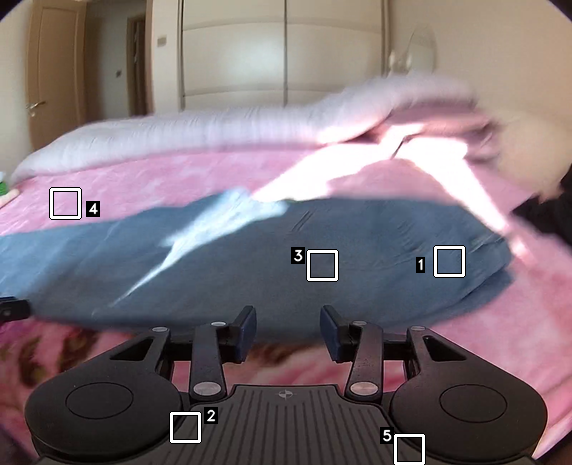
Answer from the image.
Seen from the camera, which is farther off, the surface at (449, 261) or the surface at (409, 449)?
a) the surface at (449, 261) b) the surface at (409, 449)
a) the surface at (449, 261)
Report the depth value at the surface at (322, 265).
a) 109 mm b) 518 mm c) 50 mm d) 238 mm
d) 238 mm
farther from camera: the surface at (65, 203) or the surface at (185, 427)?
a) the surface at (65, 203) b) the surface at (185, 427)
a) the surface at (65, 203)
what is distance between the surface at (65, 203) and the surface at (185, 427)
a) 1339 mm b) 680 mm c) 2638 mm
b) 680 mm
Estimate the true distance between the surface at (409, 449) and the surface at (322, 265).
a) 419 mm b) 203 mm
b) 203 mm
